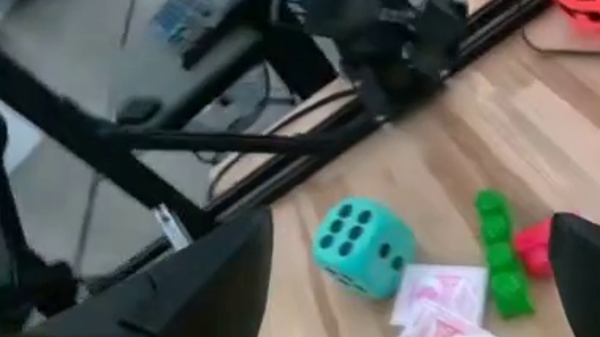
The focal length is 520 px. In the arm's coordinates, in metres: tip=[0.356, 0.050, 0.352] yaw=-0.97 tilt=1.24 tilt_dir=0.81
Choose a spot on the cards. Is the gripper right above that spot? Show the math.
Cards: pixel (444, 329)
Going straight down, the gripper lands: below the picture
Gap right in the picture ≈ -0.129 m
Gap up in the picture ≈ 0.155 m
Picture right, in the arm's axes = (cos(yaw), sin(yaw)) = (cos(-0.97), sin(-0.97)) = (0.565, -0.825)
Picture up, in the arm's axes = (-sin(yaw), cos(yaw)) = (0.825, 0.565)
Move = gap right × picture right + gap up × picture up = -0.129 × (0.565, -0.825) + 0.155 × (0.825, 0.565) = (0.055, 0.194) m
Goal = tip + move = (0.356, 0.050) + (0.055, 0.194) = (0.411, 0.244) m
Length of the move = √(0.055² + 0.194²) = 0.202 m
Lined up (within 0.02 m)? 0.202 ≥ 0.02, so no
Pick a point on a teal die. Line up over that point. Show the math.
Teal die: pixel (363, 244)
Going straight down, the gripper lands: below the picture
Gap right in the picture ≈ -0.185 m
Gap up in the picture ≈ 0.240 m
Picture right, in the arm's axes = (cos(yaw), sin(yaw)) = (cos(-0.97), sin(-0.97)) = (0.565, -0.825)
Picture up, in the arm's axes = (-sin(yaw), cos(yaw)) = (0.825, 0.565)
Move = gap right × picture right + gap up × picture up = -0.185 × (0.565, -0.825) + 0.240 × (0.825, 0.565) = (0.093, 0.288) m
Goal = tip + move = (0.356, 0.050) + (0.093, 0.288) = (0.449, 0.338) m
Length of the move = √(0.093² + 0.288²) = 0.303 m
Lined up to begin with (within 0.02 m)? 0.303 ≥ 0.02, so no
